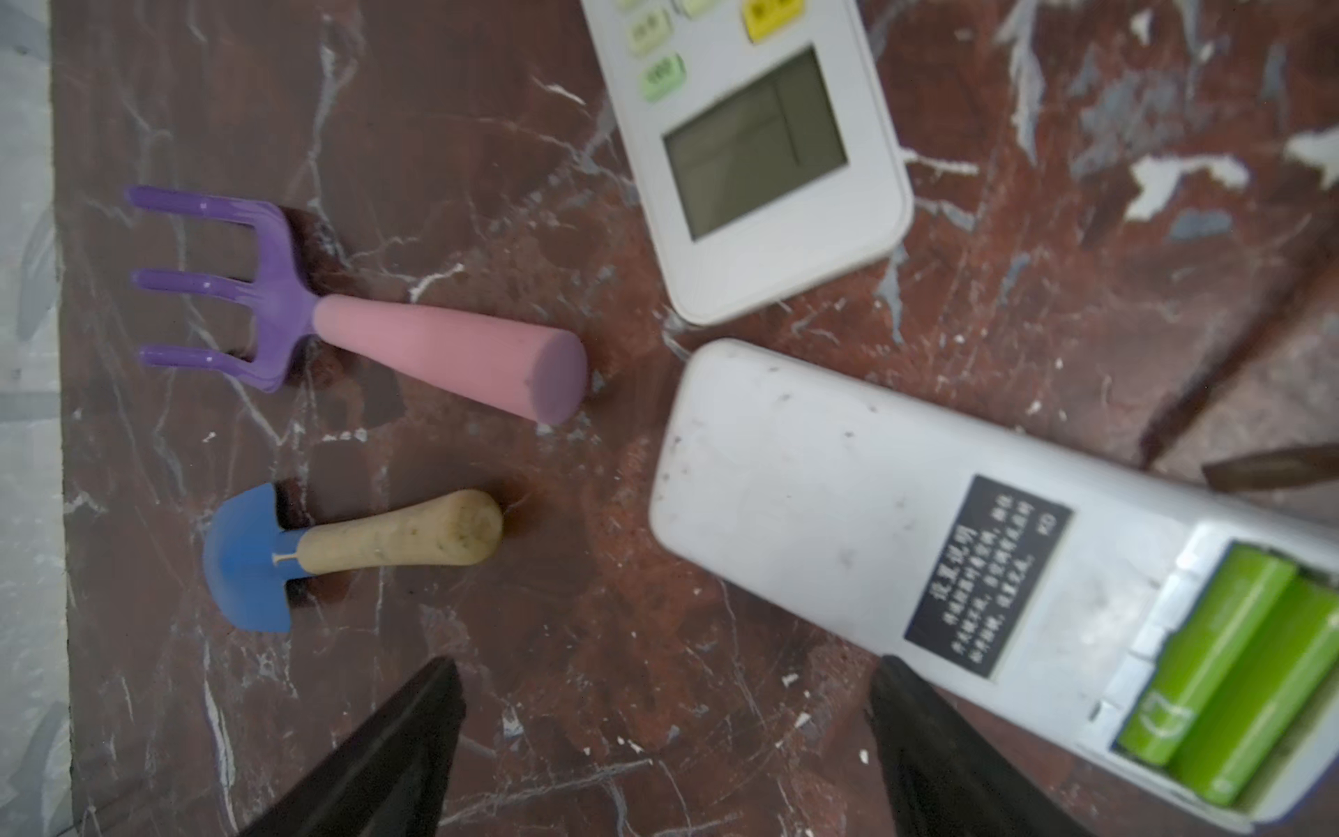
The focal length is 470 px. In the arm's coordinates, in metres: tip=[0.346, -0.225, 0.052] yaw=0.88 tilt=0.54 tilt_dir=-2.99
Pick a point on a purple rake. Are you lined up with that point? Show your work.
Purple rake: at (239, 290)
Going straight down, the gripper lands at: (727, 587)
Offset right in the picture ≈ -0.212 m
Offset up in the picture ≈ 0.088 m
Picture right, in the arm's axes = (cos(yaw), sin(yaw)) = (cos(0.88), sin(0.88)) = (0.637, 0.771)
Picture up, in the arm's axes = (-sin(yaw), cos(yaw)) = (-0.771, 0.637)
Move = offset right × picture right + offset up × picture up = -0.212 × (0.637, 0.771) + 0.088 × (-0.771, 0.637) = (-0.203, -0.107) m
Target = tip + move = (0.346, -0.225) + (-0.203, -0.107) = (0.143, -0.332) m
Distance to move = √((-0.203)² + (-0.107)²) = 0.229 m
Lined up (within 0.02 m)? 0.229 ≥ 0.02, so no
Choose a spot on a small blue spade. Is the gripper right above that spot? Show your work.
Small blue spade: at (253, 559)
Going straight down, the gripper lands at: (727, 587)
Offset right in the picture ≈ -0.215 m
Offset up in the picture ≈ -0.022 m (as if seen from straight overhead; perspective puts the point's pixel above the landing spot)
Picture right, in the arm's axes = (cos(yaw), sin(yaw)) = (cos(0.88), sin(0.88)) = (0.637, 0.771)
Picture up, in the arm's axes = (-sin(yaw), cos(yaw)) = (-0.771, 0.637)
Move = offset right × picture right + offset up × picture up = -0.215 × (0.637, 0.771) + (-0.022) × (-0.771, 0.637) = (-0.120, -0.180) m
Target = tip + move = (0.346, -0.225) + (-0.120, -0.180) = (0.226, -0.405) m
Distance to move = √((-0.120)² + (-0.180)²) = 0.216 m
Lined up (within 0.02 m)? 0.216 ≥ 0.02, so no
